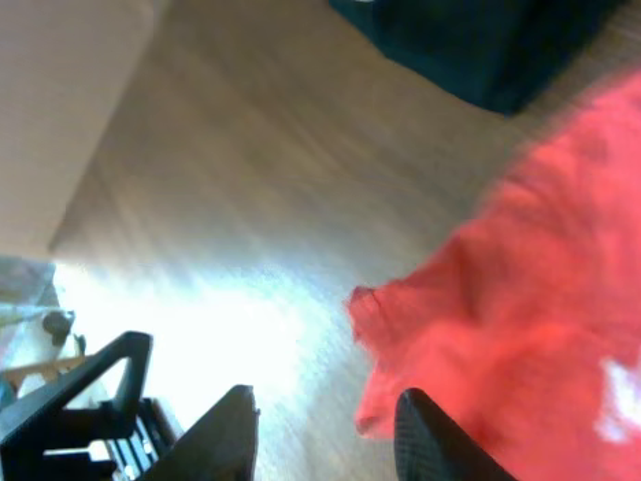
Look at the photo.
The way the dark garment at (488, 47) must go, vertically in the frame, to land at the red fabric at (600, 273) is down.
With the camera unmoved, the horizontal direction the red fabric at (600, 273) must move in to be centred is left.
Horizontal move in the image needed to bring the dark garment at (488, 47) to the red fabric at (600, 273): right.
